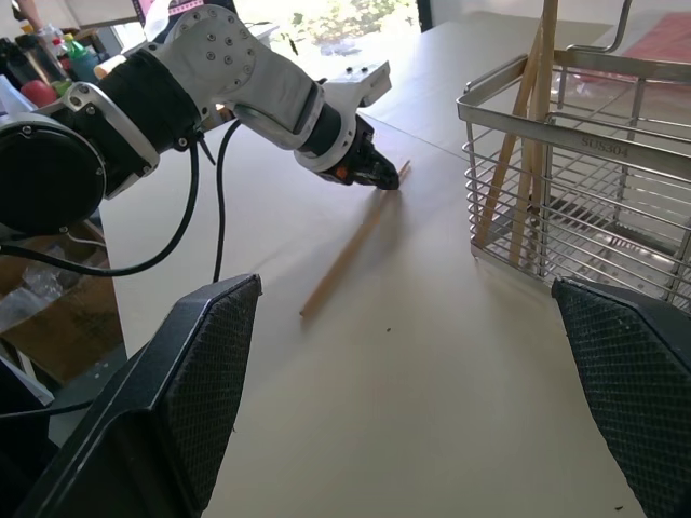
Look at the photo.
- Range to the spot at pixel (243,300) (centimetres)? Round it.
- 9 centimetres
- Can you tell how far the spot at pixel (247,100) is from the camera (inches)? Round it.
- 12 inches
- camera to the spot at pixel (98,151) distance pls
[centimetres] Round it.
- 24 centimetres
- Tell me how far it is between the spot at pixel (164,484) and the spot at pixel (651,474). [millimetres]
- 77 millimetres
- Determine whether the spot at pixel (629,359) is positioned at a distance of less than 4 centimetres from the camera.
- no
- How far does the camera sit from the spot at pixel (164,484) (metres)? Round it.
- 0.06 metres
